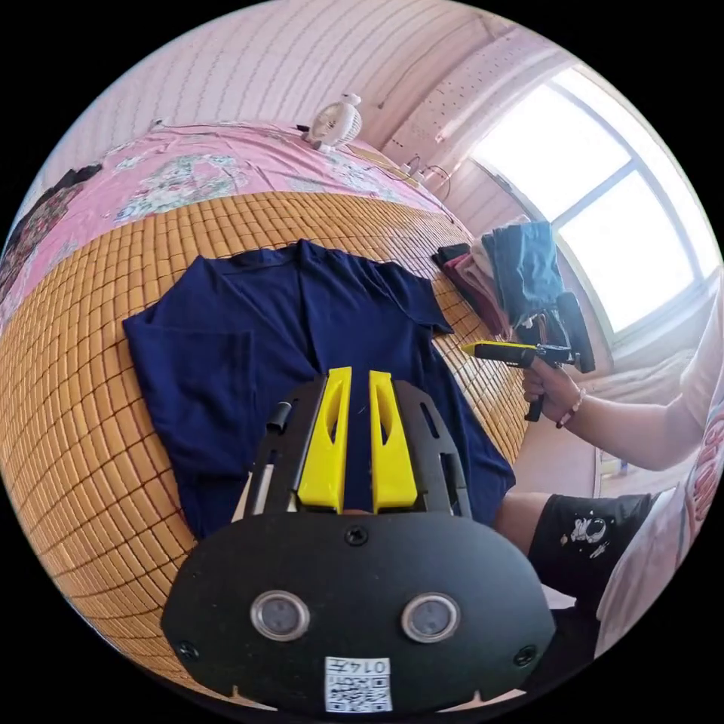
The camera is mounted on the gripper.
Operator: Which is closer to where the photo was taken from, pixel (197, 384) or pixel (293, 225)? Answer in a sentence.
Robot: In the depth comparison of pixel (197, 384) and pixel (293, 225), the closer one is pixel (197, 384).
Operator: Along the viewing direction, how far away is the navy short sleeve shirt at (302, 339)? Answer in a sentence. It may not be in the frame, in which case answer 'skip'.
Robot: The camera is separated from the navy short sleeve shirt at (302, 339) by 257 mm.
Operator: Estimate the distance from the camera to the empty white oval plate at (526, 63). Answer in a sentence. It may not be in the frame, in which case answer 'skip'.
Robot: skip
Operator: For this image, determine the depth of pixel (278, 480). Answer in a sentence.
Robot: From the lens, pixel (278, 480) is about 63 mm away.
